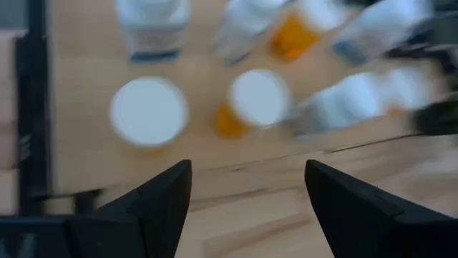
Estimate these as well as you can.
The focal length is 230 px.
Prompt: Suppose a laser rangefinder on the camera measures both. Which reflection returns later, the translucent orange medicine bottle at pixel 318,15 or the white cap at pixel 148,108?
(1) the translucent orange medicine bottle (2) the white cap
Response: 1

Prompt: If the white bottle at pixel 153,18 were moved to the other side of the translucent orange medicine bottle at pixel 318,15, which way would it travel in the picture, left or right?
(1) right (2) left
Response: 1

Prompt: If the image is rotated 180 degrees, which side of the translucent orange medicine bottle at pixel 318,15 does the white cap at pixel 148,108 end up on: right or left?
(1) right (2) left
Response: 1

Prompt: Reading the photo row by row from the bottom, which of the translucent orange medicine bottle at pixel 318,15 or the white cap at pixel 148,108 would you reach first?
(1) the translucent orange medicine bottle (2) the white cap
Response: 2

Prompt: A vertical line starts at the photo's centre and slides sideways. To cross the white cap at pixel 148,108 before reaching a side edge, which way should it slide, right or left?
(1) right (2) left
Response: 2

